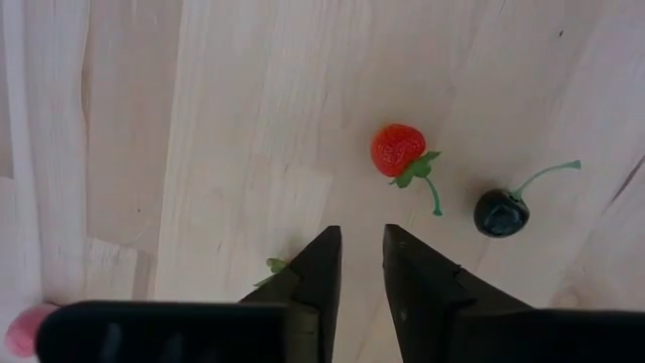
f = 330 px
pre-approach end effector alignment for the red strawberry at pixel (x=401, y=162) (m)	right: 0.026 and up: 0.011
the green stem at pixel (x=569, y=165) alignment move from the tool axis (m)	right: 0.113 and up: 0.009
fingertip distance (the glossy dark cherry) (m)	0.088
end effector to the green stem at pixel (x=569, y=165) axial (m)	0.060
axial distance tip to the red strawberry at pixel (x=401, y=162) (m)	0.056
